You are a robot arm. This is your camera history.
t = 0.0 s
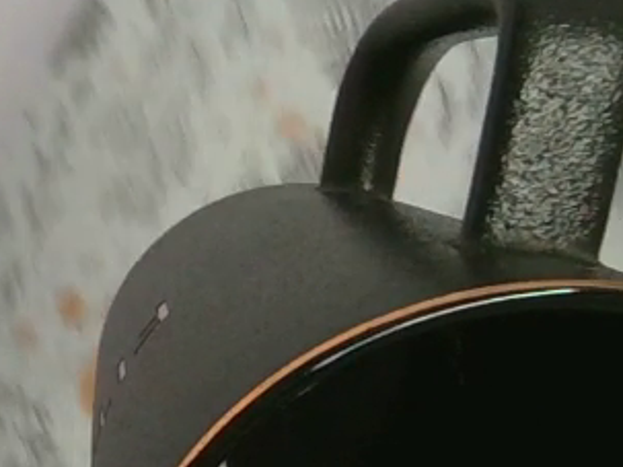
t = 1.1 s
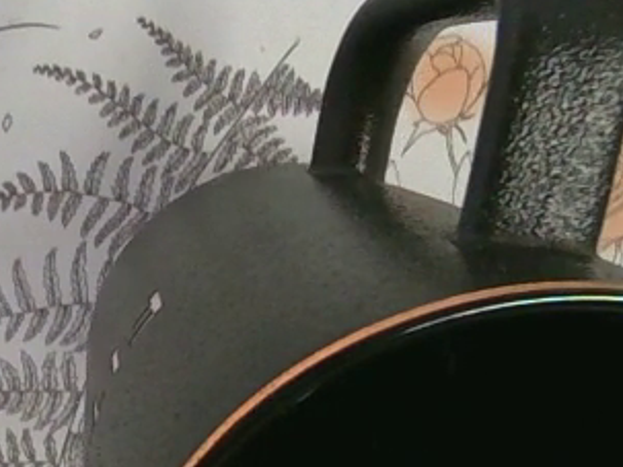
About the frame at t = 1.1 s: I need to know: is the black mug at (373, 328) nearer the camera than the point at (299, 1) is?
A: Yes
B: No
A
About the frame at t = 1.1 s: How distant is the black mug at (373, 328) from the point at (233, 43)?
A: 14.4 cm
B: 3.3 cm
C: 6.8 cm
A
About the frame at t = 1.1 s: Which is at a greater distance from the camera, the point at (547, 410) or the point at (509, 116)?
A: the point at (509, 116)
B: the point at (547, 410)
B
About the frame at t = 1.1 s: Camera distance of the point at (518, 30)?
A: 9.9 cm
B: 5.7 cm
A
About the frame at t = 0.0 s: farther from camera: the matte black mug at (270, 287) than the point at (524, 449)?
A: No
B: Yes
A
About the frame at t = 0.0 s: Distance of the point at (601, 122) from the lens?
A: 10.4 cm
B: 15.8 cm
A
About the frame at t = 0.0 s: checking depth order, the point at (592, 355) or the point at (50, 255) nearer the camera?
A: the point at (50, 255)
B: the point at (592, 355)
B
